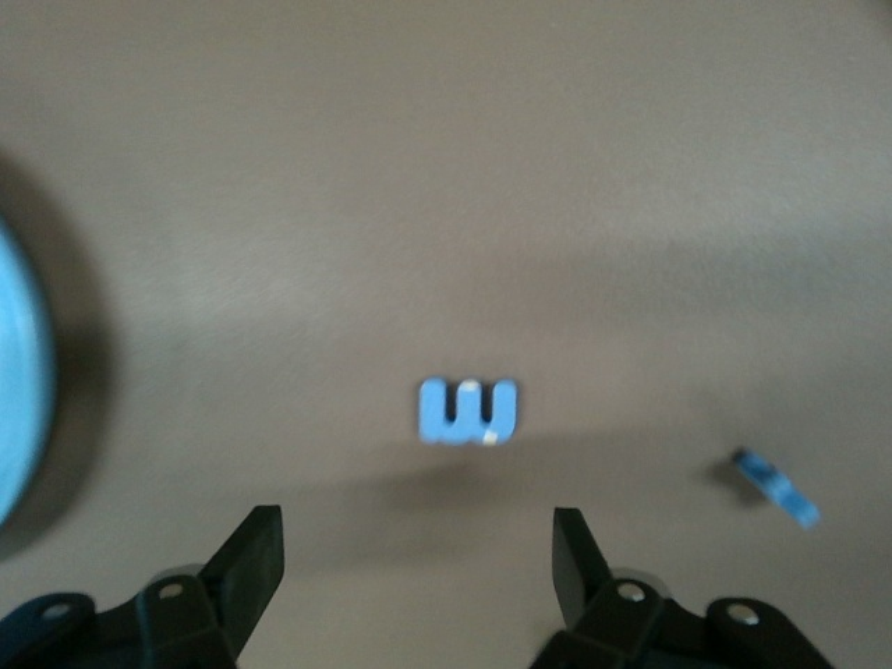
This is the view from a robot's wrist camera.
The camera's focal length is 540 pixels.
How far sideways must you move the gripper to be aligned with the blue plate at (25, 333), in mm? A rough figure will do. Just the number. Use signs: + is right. -143
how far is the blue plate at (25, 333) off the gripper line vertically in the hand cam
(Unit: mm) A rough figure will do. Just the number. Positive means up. +62
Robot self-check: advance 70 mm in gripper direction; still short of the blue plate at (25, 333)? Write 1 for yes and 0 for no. 0
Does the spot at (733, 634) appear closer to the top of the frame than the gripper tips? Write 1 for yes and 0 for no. 0
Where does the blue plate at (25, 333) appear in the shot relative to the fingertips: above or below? above
